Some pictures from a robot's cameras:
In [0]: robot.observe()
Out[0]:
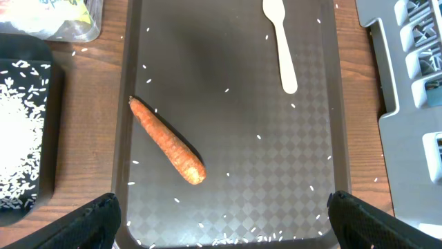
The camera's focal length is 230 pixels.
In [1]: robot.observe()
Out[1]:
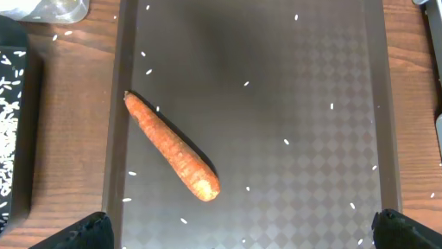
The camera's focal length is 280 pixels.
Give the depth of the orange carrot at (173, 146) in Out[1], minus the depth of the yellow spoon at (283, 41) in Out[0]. -7.0 cm.
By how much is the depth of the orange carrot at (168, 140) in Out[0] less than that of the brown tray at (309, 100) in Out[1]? 6.0 cm.
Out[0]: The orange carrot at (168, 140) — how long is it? About 13.2 cm.
